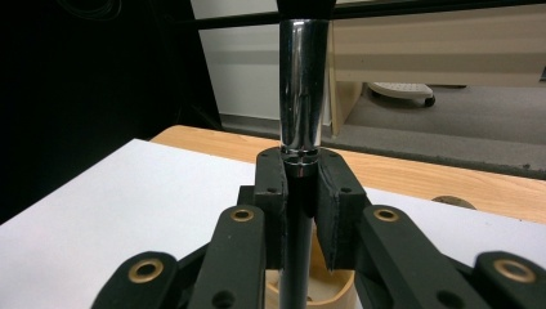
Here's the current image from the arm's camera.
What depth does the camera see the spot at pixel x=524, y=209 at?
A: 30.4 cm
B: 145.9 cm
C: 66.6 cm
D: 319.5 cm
A
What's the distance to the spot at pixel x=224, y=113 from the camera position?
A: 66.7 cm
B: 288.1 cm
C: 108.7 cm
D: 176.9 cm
D
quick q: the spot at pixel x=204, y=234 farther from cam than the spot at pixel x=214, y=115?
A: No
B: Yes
A
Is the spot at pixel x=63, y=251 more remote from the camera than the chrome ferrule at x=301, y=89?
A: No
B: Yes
B
